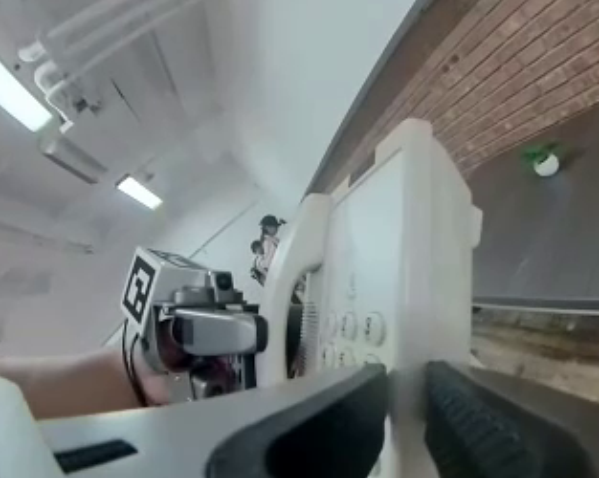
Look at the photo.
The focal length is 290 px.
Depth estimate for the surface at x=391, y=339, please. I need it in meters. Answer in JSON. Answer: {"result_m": 0.112}
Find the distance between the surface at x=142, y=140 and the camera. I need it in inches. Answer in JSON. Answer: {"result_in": 129.2}
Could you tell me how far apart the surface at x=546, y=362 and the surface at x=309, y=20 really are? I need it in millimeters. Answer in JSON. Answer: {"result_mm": 1941}
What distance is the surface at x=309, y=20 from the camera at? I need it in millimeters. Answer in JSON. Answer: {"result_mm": 1265}
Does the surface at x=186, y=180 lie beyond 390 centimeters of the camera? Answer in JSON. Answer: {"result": true}
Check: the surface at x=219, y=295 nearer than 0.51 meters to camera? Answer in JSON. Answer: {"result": true}
